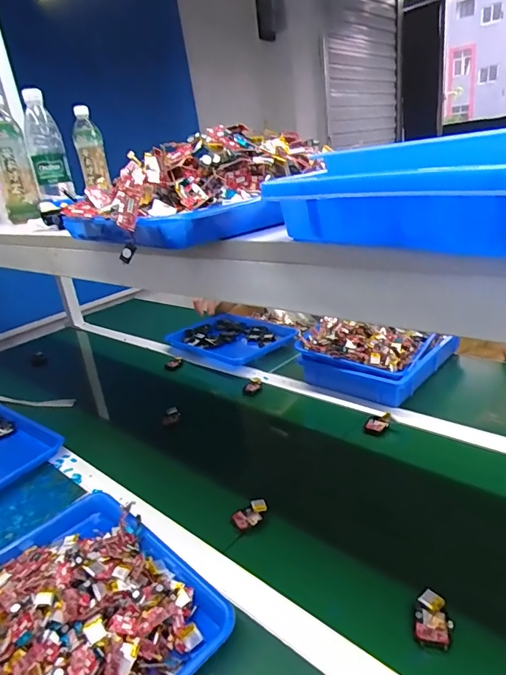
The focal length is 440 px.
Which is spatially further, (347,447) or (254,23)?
(254,23)

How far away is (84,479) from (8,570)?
20.4 cm

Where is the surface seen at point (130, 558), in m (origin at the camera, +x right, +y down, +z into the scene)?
(-0.152, 0.275, 0.545)

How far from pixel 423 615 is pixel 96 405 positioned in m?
1.333

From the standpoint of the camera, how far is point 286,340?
1110 mm

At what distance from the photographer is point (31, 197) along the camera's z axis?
787mm

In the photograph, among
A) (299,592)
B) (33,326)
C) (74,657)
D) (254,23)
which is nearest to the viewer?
(74,657)

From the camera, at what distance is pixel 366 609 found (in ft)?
1.742

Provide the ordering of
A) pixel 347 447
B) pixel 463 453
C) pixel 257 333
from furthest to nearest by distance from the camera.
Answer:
pixel 257 333 > pixel 347 447 > pixel 463 453

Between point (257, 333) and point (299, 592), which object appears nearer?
point (299, 592)

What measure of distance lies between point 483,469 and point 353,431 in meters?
0.212

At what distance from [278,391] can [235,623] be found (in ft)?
2.668

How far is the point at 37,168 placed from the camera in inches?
30.66

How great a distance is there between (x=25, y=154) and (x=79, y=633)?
2.402ft

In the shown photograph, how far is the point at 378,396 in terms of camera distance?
33.05 inches

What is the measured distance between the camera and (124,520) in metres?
0.595

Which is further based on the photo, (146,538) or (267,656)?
(146,538)

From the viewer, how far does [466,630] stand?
0.494 metres

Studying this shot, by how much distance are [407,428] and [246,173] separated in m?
0.545

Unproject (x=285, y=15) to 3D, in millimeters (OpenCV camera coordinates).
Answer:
(177, -1758, 2396)

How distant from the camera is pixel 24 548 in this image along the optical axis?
608mm

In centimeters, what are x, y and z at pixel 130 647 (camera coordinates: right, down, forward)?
(-12.3, 31.0, 43.9)

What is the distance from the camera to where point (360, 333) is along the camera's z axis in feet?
3.043
